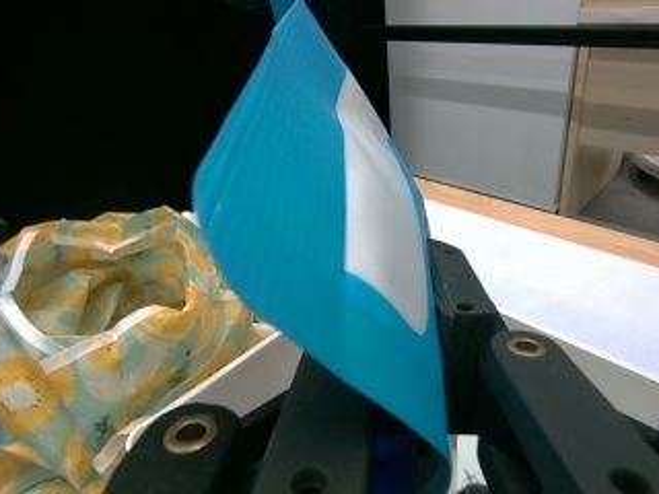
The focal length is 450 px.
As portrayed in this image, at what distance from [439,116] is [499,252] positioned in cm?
132.0

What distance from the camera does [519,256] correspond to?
0.425 metres

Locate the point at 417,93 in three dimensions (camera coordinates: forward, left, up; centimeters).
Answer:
(166.6, -33.3, 58.0)

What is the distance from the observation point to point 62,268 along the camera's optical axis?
381 millimetres

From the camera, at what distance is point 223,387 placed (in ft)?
0.814

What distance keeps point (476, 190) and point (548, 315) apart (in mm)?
1401

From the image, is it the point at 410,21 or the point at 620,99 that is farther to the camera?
the point at 410,21

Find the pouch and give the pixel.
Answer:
(326, 225)

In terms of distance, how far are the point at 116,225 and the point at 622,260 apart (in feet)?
1.506

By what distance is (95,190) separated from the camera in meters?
1.286

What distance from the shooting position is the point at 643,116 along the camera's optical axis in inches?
46.88

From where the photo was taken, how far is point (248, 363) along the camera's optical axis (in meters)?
0.255

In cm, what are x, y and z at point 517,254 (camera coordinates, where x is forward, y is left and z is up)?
(43.0, -18.8, -0.7)

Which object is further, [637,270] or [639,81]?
[639,81]

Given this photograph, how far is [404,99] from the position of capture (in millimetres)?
1721

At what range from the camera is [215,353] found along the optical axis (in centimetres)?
25.5

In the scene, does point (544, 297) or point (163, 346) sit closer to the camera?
point (163, 346)

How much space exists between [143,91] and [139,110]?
2.05 inches
